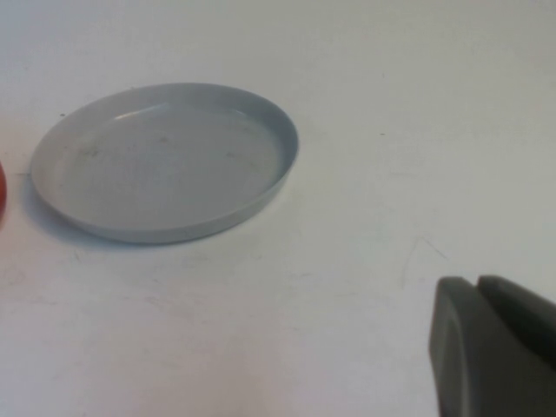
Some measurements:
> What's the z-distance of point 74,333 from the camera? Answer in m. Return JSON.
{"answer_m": 0.286}
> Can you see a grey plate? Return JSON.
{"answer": true}
